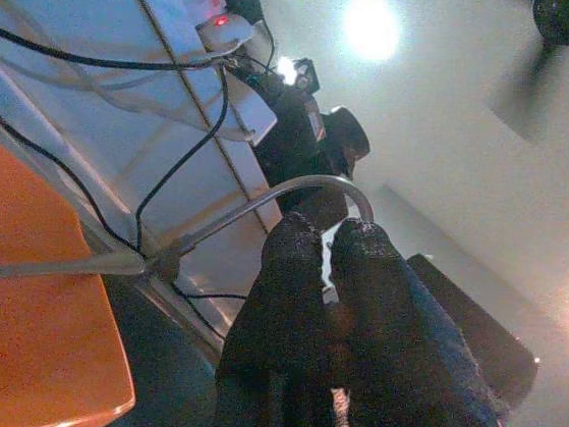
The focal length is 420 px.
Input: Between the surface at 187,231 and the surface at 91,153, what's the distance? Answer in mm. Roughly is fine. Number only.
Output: 194
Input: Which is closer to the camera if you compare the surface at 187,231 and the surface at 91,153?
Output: surface at 91,153
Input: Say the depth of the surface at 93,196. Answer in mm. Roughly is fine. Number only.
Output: 529
